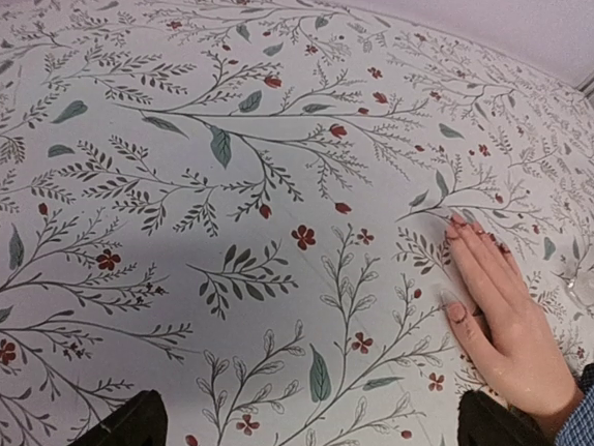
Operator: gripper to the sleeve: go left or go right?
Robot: right
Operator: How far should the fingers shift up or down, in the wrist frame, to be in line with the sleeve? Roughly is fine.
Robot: down: 0.12m
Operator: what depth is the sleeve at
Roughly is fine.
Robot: 0.18m
